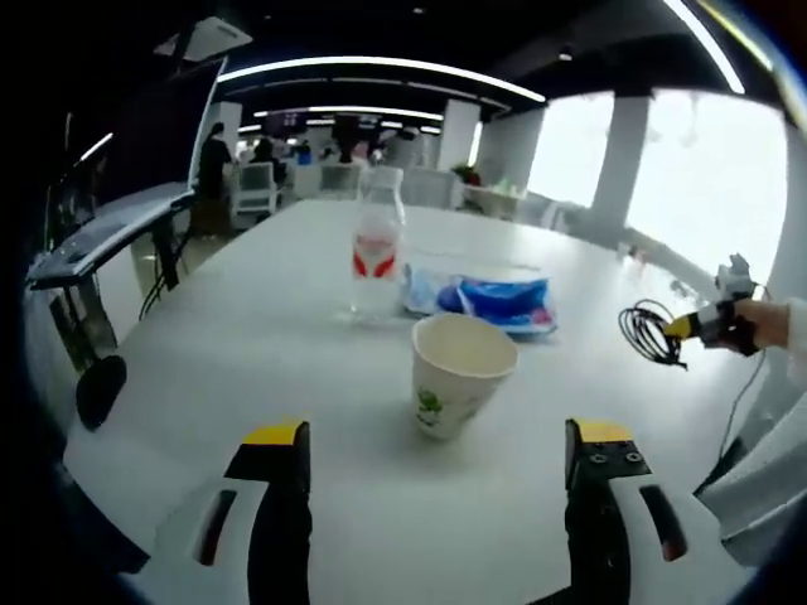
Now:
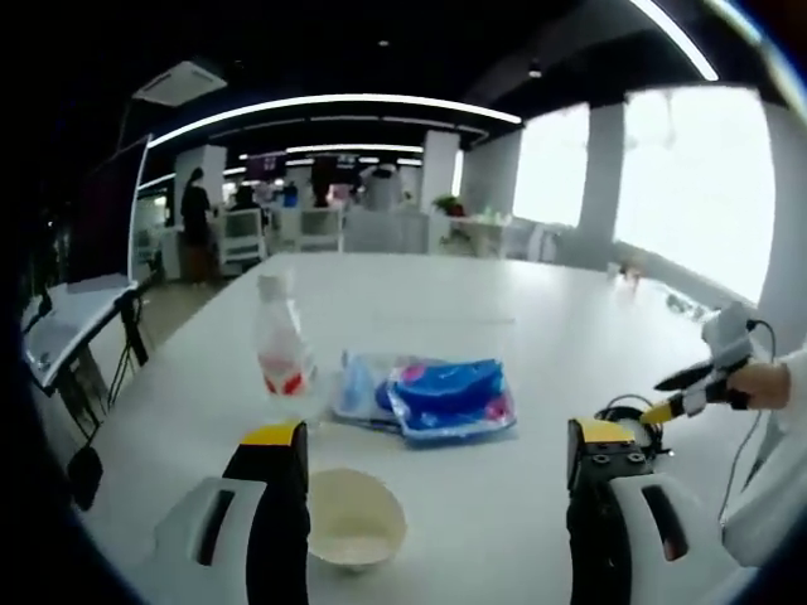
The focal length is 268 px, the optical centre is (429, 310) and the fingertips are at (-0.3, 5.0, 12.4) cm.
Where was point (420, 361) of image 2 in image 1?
[471, 279]
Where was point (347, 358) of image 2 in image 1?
[410, 269]
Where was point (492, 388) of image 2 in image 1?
[536, 300]
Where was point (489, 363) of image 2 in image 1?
[532, 283]
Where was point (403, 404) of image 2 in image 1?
[469, 301]
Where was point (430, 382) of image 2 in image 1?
[485, 290]
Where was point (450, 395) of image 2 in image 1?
[504, 299]
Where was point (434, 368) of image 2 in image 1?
[488, 281]
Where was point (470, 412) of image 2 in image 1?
[519, 316]
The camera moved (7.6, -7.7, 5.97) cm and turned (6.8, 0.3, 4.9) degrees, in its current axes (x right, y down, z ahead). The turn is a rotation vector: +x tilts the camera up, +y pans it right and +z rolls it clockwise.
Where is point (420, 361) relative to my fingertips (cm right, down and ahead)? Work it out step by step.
Match in image 1: (471, 279)
Lens distortion: small
With the camera's turn undone = (471, 279) rotated by (-6.8, -0.3, -4.9) degrees = (468, 308)
Shift in y = 308 - 361 = -53 px
Pixels from centre = 308 - 310 = -2 px
Depth = (focal length * move down - pixels from centre * move ahead) / shift = (268 * (-7.7) - (-2) * 5.97) / (-53) = (-2063.6 - (-11.94)) / (-53) = -2051.66 / (-53) = 38.7 cm
Right of the camera = (x - centre x) * depth / focal length = (420 - 429) * 38.7 / 268 = -1.3 cm
Down from the camera = (y - centre y) * depth / focal length = (361 - 310) * 38.7 / 268 = 7.4 cm
From the fingertips = (right, down, depth) - fingertips = (-1.3, 7.4, 38.7) - (-0.3, 5.0, 12.4) = (-1.0, 2.4, 26.3) cm
Between the fingers? no
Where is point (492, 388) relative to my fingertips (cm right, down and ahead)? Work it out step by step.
Match in image 1: (536, 300)
Lens distortion: too large to triangulate
Estimated depth ≈ 29.4 cm
Right of the camera ≈ 7.2 cm
Down from the camera ≈ 9.0 cm
From the fingertips = (right, down, depth) - fingertips = (7.2, 9.0, 29.4) - (-0.3, 5.0, 12.4) = (7.5, 4.0, 17.0) cm
Between the fingers? no
